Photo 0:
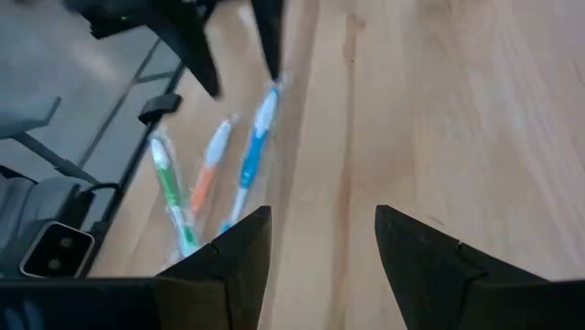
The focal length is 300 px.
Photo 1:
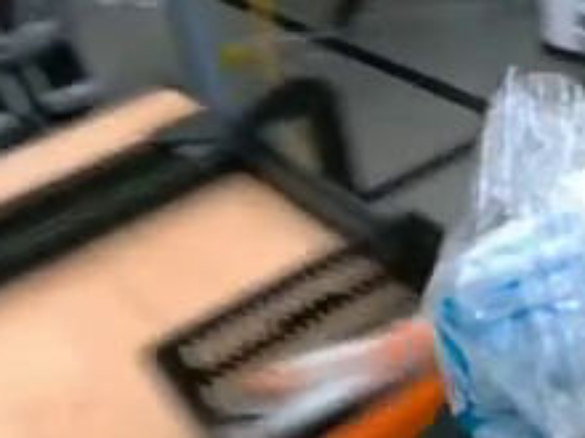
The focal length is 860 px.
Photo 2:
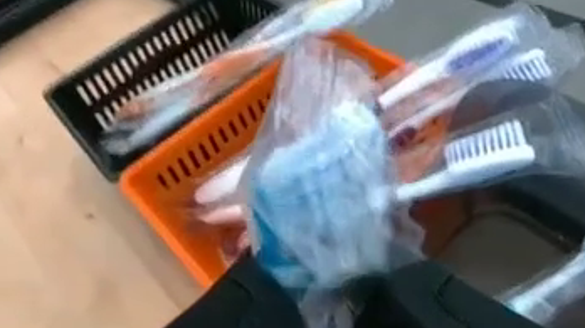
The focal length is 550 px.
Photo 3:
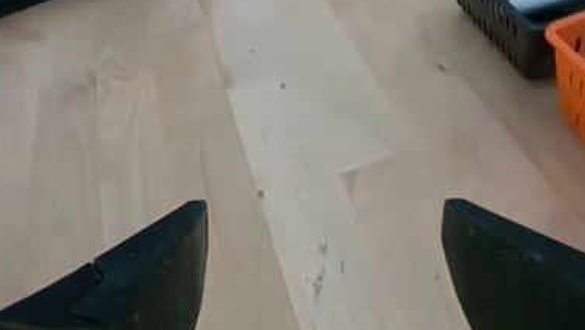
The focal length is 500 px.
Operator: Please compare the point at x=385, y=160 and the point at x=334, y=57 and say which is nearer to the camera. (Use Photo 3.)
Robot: the point at x=385, y=160
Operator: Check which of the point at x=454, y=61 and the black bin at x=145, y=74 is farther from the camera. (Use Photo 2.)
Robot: the black bin at x=145, y=74
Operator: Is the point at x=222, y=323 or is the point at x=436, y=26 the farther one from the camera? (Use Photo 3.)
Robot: the point at x=436, y=26
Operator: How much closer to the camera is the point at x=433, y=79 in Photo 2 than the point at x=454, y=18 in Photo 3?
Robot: 8.4 centimetres
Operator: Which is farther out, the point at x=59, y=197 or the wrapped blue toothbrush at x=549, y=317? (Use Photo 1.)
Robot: the point at x=59, y=197
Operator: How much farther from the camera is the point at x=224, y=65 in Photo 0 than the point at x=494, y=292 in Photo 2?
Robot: 11.7 centimetres
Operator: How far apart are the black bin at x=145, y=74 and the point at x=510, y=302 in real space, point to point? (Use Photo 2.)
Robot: 26.9 centimetres
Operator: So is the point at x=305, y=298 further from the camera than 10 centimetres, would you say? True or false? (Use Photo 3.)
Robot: true
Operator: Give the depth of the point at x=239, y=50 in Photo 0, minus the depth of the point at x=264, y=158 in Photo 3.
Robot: 8.5 centimetres
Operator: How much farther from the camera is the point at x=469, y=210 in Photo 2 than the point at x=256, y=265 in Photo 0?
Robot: 20.1 centimetres
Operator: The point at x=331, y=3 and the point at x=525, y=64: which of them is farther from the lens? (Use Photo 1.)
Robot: the point at x=331, y=3
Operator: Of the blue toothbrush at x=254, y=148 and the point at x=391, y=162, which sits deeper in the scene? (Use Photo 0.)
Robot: the blue toothbrush at x=254, y=148
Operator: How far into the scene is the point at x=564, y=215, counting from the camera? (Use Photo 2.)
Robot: 25.2 centimetres
